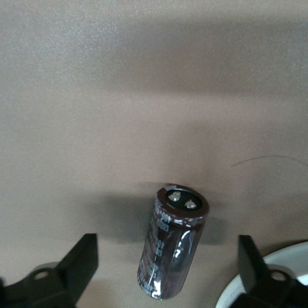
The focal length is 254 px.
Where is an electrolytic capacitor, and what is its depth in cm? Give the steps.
Position in the image: (175, 247)
Endpoints: (146, 236), (196, 249)
Apparent size = √((196 − 146)² + (249 − 236)²) = 52 px
Actual size ≈ 2.9 cm
Depth = focal length × actual size ÷ apparent size = 254 × 2.9 ÷ 52 = 14.2 cm
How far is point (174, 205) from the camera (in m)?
0.133
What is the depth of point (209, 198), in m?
0.153
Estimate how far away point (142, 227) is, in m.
0.162
